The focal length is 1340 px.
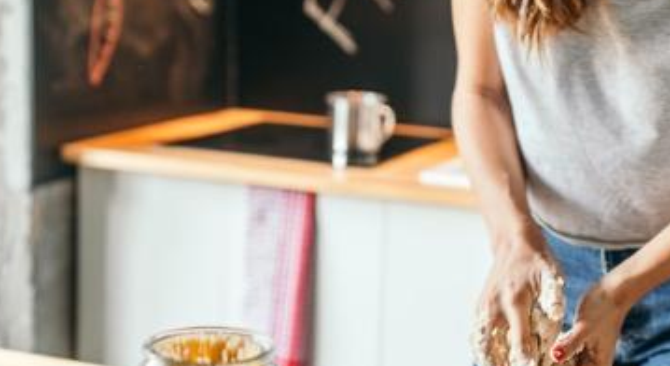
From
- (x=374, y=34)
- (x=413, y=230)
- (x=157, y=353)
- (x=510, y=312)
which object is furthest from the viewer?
(x=374, y=34)

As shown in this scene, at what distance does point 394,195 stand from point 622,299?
95cm

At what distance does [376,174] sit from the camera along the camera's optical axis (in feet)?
7.58

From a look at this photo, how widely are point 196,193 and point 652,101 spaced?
1189mm

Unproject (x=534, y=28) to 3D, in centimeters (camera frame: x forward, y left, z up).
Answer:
(139, -21, 16)

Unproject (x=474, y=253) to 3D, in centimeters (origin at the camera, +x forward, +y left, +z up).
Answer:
(221, -23, -12)

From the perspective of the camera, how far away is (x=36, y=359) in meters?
1.46

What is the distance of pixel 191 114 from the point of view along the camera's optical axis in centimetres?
289

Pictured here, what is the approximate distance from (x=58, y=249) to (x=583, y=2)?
4.63 feet

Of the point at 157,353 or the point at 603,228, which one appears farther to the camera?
the point at 603,228

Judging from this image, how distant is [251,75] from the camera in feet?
9.85

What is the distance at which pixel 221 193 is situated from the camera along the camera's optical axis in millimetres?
2405

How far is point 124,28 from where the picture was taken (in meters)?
2.60

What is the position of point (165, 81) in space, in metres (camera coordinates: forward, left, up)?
(2.76, 0.35, 0.21)

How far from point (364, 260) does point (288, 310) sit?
0.54 ft

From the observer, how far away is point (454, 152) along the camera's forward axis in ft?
8.37

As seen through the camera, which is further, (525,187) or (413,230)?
(413,230)

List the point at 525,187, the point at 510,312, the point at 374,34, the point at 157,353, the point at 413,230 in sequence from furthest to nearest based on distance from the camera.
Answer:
1. the point at 374,34
2. the point at 413,230
3. the point at 525,187
4. the point at 510,312
5. the point at 157,353

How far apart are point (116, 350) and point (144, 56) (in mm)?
581

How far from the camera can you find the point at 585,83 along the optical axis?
1.43m

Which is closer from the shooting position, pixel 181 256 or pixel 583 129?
pixel 583 129

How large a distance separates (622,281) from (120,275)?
4.56 ft

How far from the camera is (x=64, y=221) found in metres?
2.52
